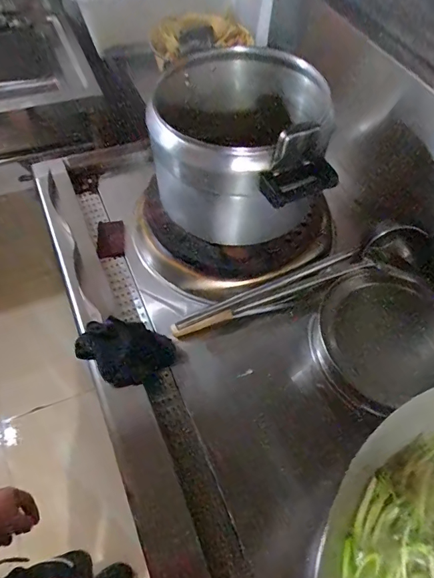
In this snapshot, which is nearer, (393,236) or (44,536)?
(393,236)

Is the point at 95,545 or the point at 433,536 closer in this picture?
the point at 433,536

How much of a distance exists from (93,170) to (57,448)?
0.977 meters

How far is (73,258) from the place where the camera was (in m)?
0.891

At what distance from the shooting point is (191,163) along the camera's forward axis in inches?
30.43

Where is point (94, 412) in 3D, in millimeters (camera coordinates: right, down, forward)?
(-436, 439, 1456)

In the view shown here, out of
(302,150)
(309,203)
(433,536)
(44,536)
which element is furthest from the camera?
(44,536)

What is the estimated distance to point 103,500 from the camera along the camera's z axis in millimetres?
1450

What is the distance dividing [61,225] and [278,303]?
18.71 inches

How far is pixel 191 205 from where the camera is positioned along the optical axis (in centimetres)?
86.6

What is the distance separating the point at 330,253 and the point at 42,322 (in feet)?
4.646

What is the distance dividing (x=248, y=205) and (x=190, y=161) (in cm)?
14.6

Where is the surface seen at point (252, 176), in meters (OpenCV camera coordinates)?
(0.061, -0.191, 0.695)

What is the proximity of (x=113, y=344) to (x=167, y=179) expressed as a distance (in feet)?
1.191

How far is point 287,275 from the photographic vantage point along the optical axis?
2.812ft

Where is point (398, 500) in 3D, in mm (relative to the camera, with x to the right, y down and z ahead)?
(228, 265, 513)

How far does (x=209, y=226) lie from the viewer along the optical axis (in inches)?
34.53

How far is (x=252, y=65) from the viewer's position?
0.870 meters

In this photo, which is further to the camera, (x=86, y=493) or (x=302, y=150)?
(x=86, y=493)

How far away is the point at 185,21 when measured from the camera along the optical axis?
4.685 ft

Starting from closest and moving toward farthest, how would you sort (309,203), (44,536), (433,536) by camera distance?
(433,536)
(309,203)
(44,536)

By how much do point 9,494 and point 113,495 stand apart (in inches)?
38.06

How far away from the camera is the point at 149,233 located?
39.06 inches
